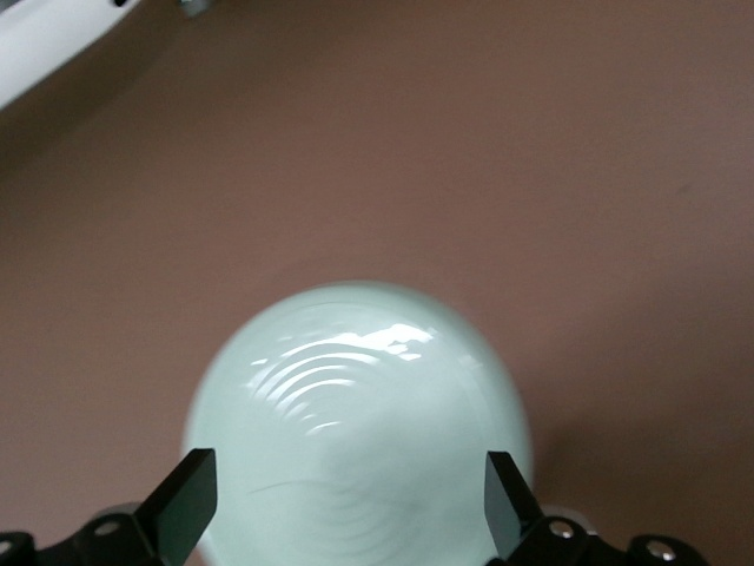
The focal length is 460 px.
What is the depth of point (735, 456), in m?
0.199
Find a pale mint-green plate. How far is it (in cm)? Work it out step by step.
Location: (351, 412)
Opposite edges: (187, 424), (526, 424)
Span in pixels = 526 - 187 = 339 px
Real span ≈ 17.8 cm
Depth = focal length · real span / span in pixels = 460 · 17.8 / 339 = 24.2 cm
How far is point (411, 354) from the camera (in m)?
0.229
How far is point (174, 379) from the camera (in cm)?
26.8
